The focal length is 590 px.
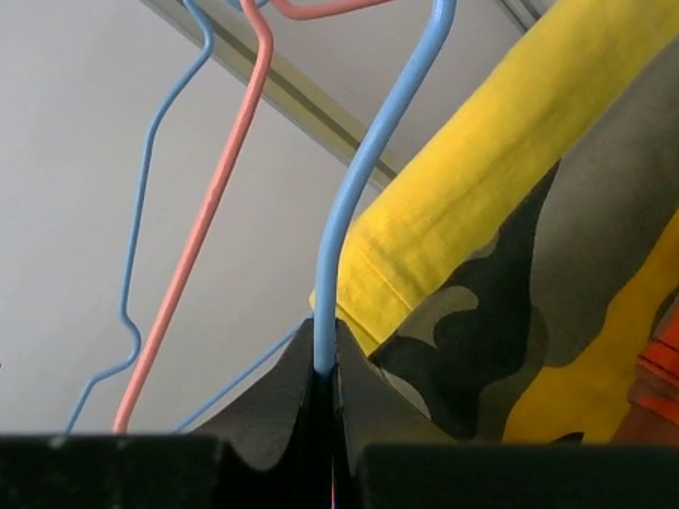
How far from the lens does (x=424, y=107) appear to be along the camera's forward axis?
73.9cm

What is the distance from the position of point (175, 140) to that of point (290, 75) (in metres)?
0.15

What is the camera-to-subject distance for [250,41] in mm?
530

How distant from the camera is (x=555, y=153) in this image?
304 millimetres

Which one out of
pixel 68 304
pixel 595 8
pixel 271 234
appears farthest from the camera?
pixel 271 234

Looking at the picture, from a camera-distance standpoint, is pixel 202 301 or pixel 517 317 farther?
pixel 202 301

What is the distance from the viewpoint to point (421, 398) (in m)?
0.21

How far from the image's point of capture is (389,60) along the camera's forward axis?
2.259 ft

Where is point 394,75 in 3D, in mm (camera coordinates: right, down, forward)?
(65, -211, 696)

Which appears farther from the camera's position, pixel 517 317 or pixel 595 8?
pixel 595 8

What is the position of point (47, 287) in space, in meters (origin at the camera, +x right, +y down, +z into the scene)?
(-0.307, 0.035, 0.609)

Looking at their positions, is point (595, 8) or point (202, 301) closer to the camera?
point (595, 8)

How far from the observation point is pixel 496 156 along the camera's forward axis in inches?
11.59

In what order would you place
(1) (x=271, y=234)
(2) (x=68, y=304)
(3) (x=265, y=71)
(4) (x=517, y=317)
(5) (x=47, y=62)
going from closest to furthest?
(3) (x=265, y=71) → (4) (x=517, y=317) → (5) (x=47, y=62) → (2) (x=68, y=304) → (1) (x=271, y=234)

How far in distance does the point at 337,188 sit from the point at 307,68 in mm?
144

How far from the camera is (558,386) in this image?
215 mm

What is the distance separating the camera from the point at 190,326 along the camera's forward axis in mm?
689

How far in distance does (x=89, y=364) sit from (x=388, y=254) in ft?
1.62

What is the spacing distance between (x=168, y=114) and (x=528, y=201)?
1.527 feet

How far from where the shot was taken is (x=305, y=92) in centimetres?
56.3

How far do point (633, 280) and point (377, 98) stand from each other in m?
0.52

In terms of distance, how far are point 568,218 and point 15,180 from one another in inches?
21.05

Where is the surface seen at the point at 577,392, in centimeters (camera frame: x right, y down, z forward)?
(8.8, 5.1, 21.7)
